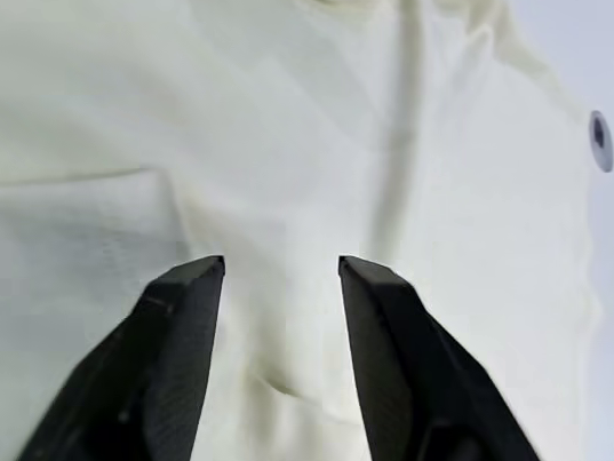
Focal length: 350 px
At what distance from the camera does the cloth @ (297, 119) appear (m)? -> approximately 0.16m
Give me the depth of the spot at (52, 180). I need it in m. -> approximately 0.10m
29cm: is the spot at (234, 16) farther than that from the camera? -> nope
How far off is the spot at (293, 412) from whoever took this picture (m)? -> approximately 0.13m
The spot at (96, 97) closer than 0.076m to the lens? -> nope
